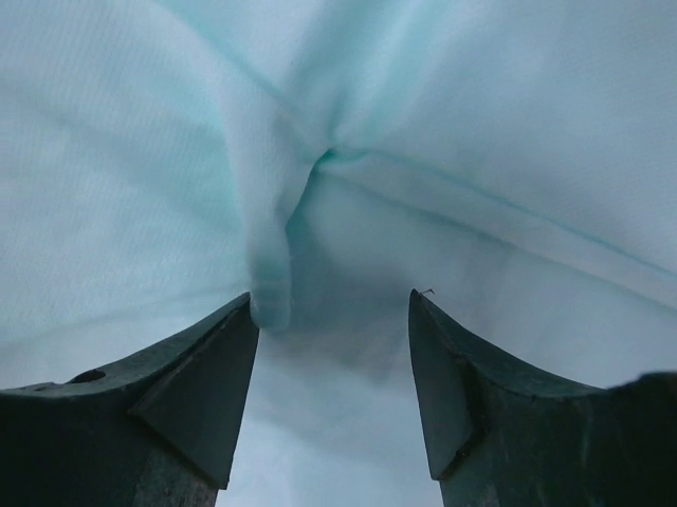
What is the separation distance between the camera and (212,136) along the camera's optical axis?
0.126 metres

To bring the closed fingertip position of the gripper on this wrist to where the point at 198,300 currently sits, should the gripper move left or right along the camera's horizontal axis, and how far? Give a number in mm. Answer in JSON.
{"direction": "left", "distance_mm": 49}

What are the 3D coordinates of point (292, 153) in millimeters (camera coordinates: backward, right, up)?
(-123, -16, 29)

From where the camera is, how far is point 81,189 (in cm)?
13.5

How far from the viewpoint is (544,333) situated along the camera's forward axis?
0.159 m

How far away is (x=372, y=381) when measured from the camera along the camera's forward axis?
0.167m

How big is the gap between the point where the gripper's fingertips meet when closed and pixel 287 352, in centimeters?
2.9

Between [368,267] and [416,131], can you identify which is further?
[368,267]

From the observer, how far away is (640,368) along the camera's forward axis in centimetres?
16.7

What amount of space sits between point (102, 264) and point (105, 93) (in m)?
0.059

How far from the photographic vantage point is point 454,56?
0.386 feet

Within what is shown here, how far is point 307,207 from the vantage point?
136mm

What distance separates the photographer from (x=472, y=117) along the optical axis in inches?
4.93

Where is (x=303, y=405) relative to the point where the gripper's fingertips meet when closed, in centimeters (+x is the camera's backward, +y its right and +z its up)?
(-2.2, -1.3, -4.5)

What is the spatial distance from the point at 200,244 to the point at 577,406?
0.127m

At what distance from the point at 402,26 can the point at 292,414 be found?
5.82 inches

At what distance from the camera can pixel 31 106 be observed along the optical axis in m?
0.124

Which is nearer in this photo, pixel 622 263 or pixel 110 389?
pixel 110 389

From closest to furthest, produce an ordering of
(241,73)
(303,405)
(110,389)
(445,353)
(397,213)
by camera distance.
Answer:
(110,389)
(445,353)
(241,73)
(397,213)
(303,405)

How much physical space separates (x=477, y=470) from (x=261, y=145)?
0.096 meters

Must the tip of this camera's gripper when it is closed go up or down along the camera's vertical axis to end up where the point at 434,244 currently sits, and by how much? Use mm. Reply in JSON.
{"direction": "up", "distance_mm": 21}

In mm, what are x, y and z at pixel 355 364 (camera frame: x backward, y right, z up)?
(-163, 4, -45)

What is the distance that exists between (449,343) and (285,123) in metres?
0.075

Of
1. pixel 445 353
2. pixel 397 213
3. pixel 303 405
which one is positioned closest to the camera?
pixel 445 353

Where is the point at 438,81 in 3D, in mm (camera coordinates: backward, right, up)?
(-120, 26, 49)

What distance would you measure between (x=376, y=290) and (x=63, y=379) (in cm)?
13.1
